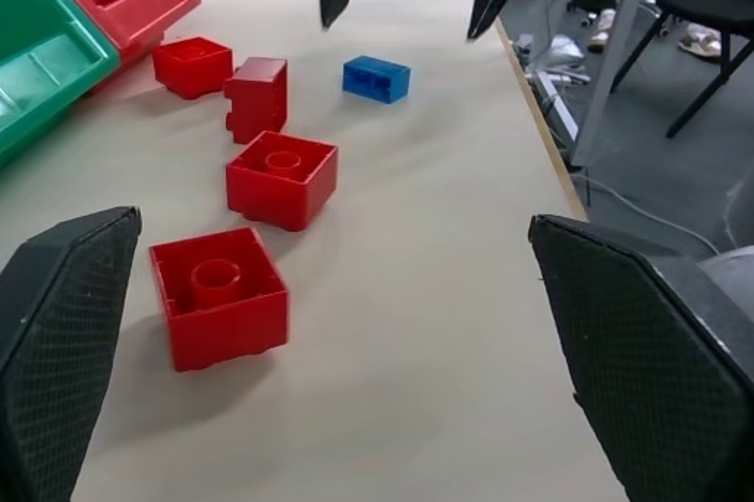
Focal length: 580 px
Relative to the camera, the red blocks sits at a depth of 6 in.
